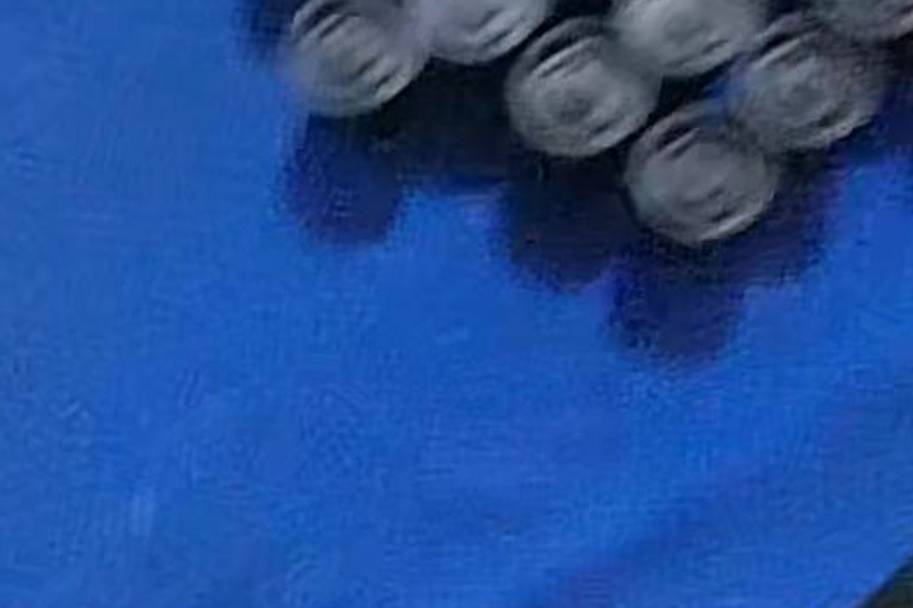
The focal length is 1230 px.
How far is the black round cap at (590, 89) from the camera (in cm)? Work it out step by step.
Edge pixels: (522, 142), (618, 48)
True span ≈ 3.6 cm
Apparent span = √((618 − 522)² + (142 − 48)²) = 134 px
Depth = focal length × true span / apparent span = 1230 × 3.6 / 134 = 33.0 cm
